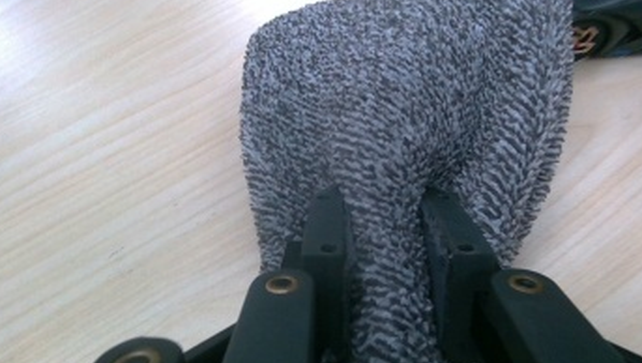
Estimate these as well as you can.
Query: If I'm looking through this camera, how far away is point (523,362), in centimetres? Roughly is fine. Leave out the unit.
Result: 5
Query: Please tell me the depth of the cloth near (412,90) as seen from the camera. In centimetres, please. Roughly is fine. Leave out the unit.
Result: 10
Query: Which one is deeper in the image, point (470,356) or point (369,81)?
Result: point (369,81)
Query: Quick one: depth of point (521,64), in centimetres? Roughly is fine. Leave out the unit.
Result: 10
